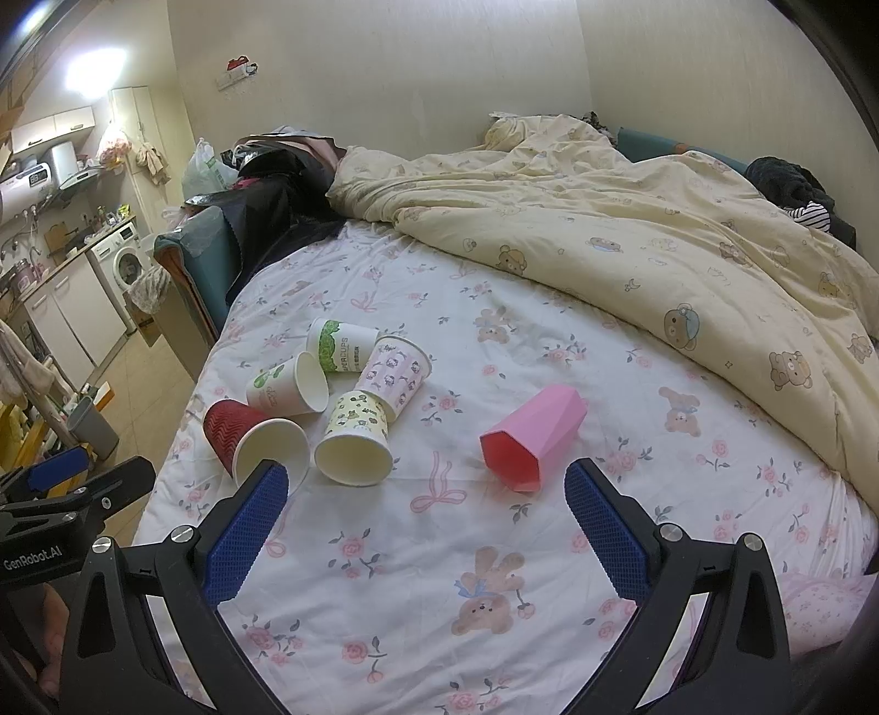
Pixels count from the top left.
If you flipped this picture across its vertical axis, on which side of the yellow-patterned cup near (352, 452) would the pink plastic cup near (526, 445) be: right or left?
left
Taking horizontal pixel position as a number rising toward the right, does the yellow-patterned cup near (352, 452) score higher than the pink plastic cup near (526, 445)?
no
